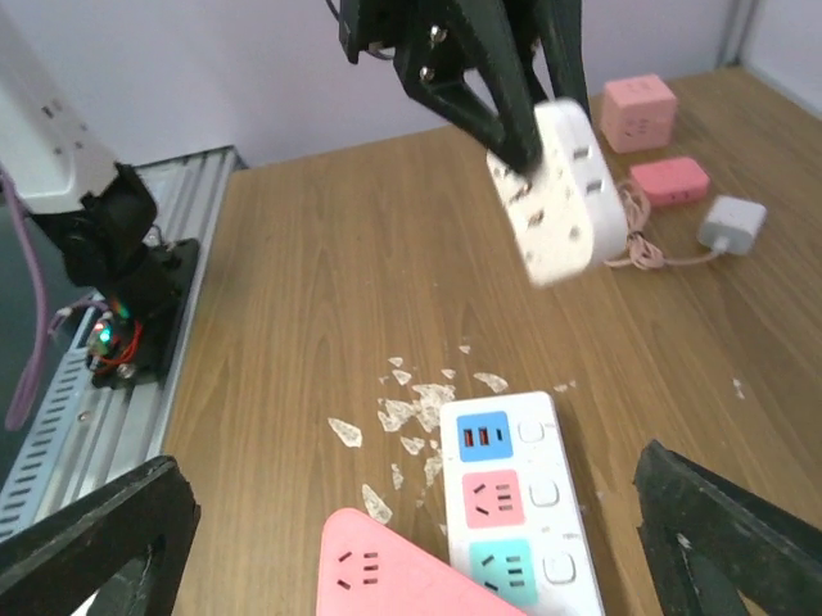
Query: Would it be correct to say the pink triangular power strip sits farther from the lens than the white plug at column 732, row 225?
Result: no
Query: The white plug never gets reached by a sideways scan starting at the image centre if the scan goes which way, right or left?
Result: left
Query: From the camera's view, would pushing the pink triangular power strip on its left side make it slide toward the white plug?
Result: yes
